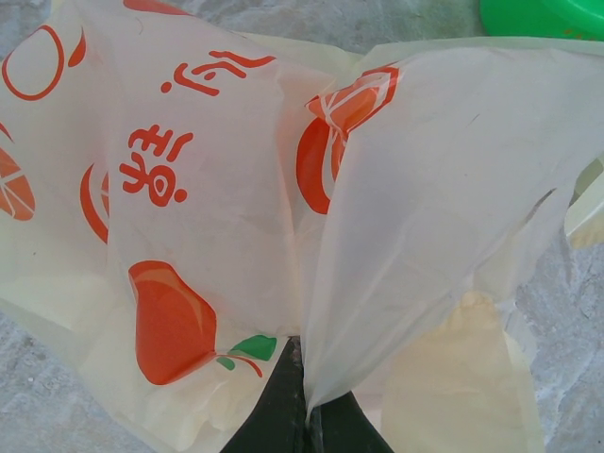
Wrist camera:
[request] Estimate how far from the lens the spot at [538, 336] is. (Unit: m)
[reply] 0.269 m
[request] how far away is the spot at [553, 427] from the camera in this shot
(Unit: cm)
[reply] 26.8 cm
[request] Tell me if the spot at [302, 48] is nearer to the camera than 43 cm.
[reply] yes
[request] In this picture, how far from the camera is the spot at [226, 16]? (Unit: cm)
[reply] 26.2 cm
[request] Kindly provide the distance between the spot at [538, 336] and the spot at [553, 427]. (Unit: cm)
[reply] 6.7 cm
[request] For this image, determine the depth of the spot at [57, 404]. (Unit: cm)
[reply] 25.0 cm
